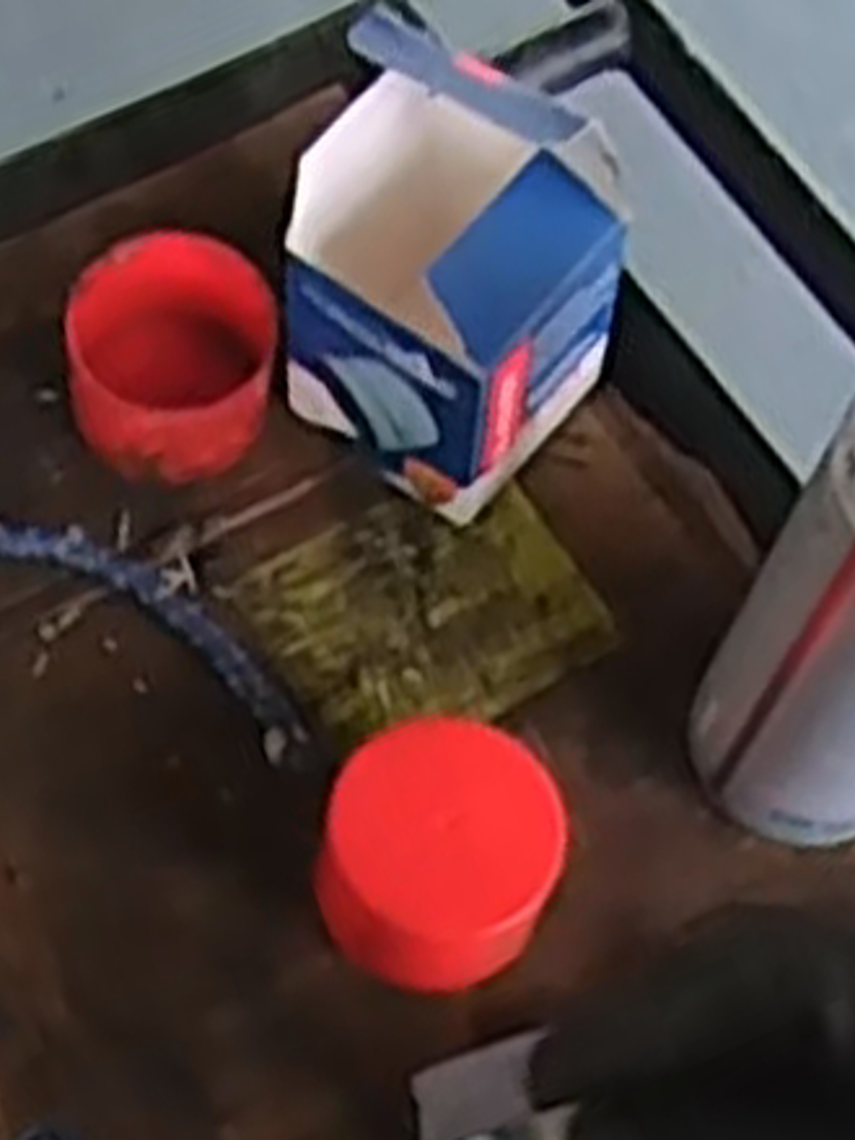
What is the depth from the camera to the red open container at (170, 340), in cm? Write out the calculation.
Edge pixels: (170, 229), (170, 483)
Physical span parallel to the image plane: about 8.1 cm
Apparent span = 483 - 229 = 254 px
Focal length: about 2070 px
Distance from the camera = focal length * physical span / apparent span = 2070 * 8.1 / 254 = 66.0 cm
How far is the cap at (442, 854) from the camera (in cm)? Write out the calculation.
Edge pixels: (440, 716), (440, 993)
Physical span parallel to the image plane: about 7.7 cm
Apparent span = 993 - 716 = 277 px
Distance from the camera = focal length * physical span / apparent span = 2070 * 7.7 / 277 = 57.5 cm
